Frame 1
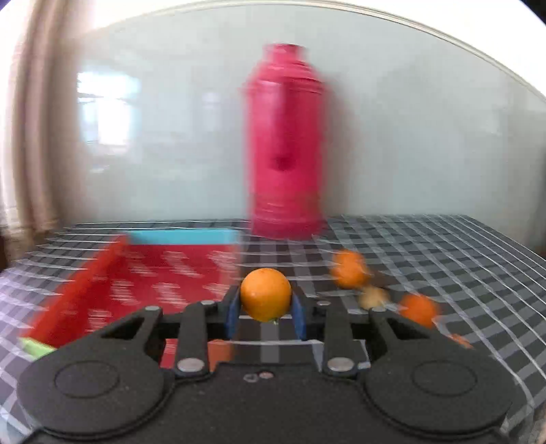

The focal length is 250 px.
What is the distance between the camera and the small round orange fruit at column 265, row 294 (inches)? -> about 4.8 inches
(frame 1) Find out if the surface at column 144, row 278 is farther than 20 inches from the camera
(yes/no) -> no
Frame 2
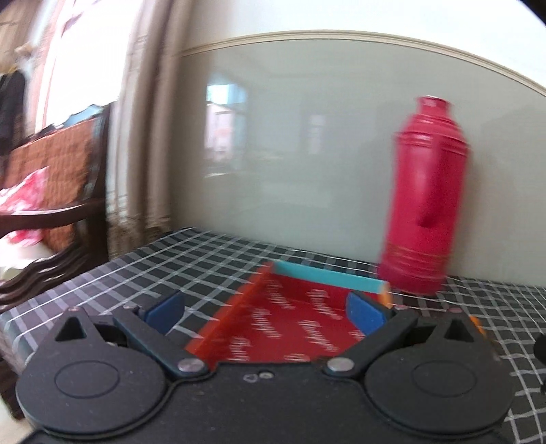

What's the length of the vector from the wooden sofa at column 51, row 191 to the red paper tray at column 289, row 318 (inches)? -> about 38.3 inches
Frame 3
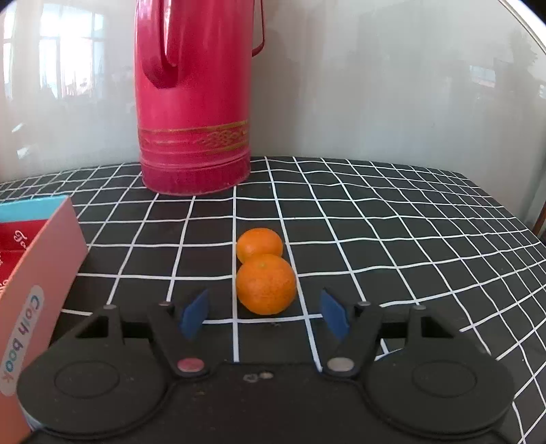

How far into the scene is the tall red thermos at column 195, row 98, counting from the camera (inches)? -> about 8.8 inches
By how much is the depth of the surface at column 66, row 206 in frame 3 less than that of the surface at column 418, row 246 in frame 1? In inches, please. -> 10.0 inches
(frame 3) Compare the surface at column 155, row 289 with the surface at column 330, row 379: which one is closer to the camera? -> the surface at column 330, row 379
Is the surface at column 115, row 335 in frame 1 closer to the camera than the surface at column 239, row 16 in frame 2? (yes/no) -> yes
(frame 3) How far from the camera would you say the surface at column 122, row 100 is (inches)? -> about 12.7 inches
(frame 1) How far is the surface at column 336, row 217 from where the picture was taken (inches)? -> about 22.0 inches
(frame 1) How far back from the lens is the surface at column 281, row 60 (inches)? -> about 14.5 inches
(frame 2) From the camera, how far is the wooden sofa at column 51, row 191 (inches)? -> about 27.6 inches
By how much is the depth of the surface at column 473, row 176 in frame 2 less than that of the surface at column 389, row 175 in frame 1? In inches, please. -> 5.4 inches
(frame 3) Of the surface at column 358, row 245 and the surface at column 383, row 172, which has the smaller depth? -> the surface at column 358, row 245
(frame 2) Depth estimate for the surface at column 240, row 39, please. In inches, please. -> about 21.7 inches
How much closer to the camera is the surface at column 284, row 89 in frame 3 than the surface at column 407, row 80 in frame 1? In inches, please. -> 5.1 inches
